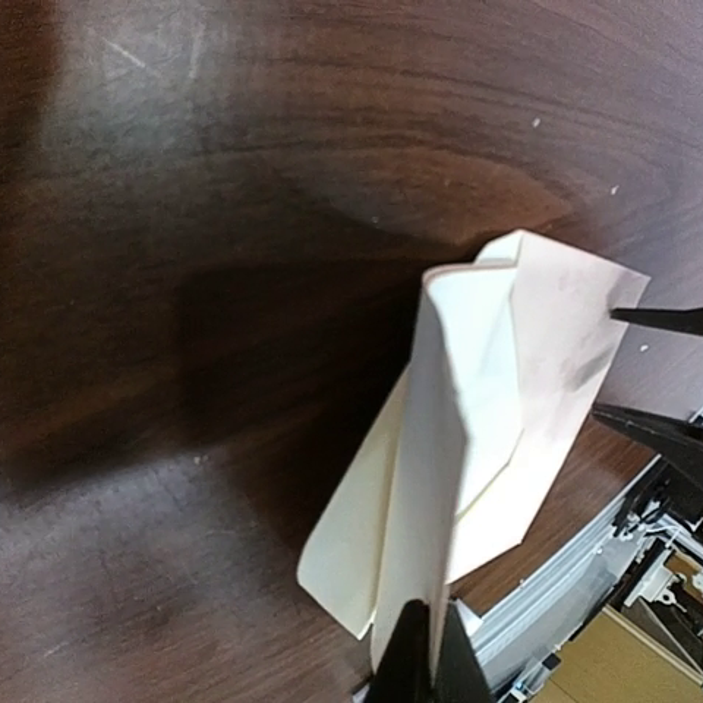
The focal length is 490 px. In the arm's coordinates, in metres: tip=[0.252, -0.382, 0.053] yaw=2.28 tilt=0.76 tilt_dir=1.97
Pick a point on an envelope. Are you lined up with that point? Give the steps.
Envelope: at (547, 333)
Going straight down, the gripper lands at: (304, 488)
Error right in the image ≈ 0.095 m
Error up in the image ≈ 0.009 m
Image right, in the arm's axes = (cos(yaw), sin(yaw)) = (cos(2.28), sin(2.28)) = (-0.651, 0.759)
Image up, in the arm's axes = (-sin(yaw), cos(yaw)) = (-0.759, -0.651)
Move = error right · image right + error up · image up = 0.095 · (-0.651, 0.759) + 0.009 · (-0.759, -0.651) = (-0.069, 0.066) m
Target = tip + move = (0.252, -0.382) + (-0.069, 0.066) = (0.183, -0.316) m
Length of the move = √((-0.069)² + 0.066²) = 0.095 m
Lined up (within 0.02 m)? 0.095 ≥ 0.02, so no
